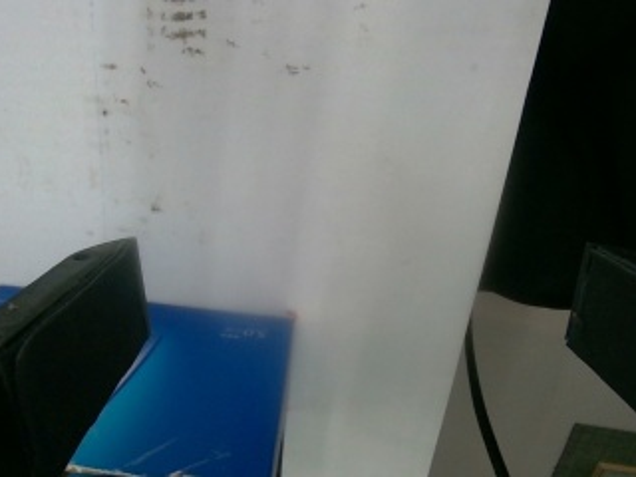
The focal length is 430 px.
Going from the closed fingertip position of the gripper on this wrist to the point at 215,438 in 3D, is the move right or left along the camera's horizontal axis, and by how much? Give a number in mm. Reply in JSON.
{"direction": "left", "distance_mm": 64}

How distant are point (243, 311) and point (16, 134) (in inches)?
8.41

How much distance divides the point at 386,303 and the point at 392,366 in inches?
2.44

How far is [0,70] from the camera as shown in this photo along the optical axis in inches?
11.68

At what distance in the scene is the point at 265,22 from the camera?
0.285m

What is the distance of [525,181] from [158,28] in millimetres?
371

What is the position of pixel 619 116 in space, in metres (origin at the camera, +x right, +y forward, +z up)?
(0.272, 0.388, 0.110)

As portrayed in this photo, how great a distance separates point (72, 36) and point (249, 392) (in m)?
0.265

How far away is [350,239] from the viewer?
1.098 feet

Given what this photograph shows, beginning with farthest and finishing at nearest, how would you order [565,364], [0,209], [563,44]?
[565,364] > [563,44] > [0,209]

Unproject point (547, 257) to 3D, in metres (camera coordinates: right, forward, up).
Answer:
(0.242, 0.455, -0.020)

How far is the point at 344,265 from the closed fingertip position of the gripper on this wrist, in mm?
229

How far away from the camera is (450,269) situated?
34.2cm

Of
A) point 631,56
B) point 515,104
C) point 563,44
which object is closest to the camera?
point 515,104

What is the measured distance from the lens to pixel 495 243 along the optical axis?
46.6 centimetres

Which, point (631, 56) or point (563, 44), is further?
point (563, 44)

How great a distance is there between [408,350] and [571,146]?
264 mm

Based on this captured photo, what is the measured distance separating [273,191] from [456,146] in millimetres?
137

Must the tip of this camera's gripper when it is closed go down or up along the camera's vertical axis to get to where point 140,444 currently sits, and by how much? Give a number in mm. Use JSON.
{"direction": "down", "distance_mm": 100}

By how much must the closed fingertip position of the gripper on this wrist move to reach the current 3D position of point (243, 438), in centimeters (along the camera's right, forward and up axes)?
(-4.9, 12.0, -10.1)

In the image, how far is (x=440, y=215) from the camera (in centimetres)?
32.8

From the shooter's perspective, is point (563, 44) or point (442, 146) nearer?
point (442, 146)

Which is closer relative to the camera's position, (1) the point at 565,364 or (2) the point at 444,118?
(2) the point at 444,118

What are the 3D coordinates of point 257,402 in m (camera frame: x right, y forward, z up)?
(-0.037, 0.262, -0.100)

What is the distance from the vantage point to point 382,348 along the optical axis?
1.203ft

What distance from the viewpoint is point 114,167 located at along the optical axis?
1.044 feet

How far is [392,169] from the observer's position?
31.7cm
